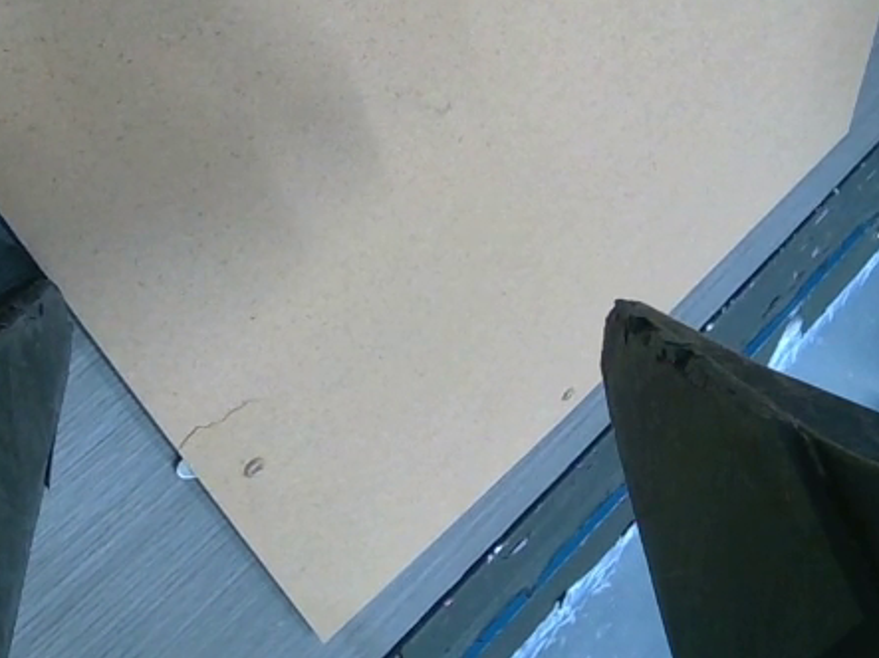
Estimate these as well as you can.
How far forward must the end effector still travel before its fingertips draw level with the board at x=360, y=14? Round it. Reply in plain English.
Ignoring sideways offset, the board at x=360, y=14 is ahead of the fingertips along the tool axis by 0.05m.
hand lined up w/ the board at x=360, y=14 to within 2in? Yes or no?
Yes
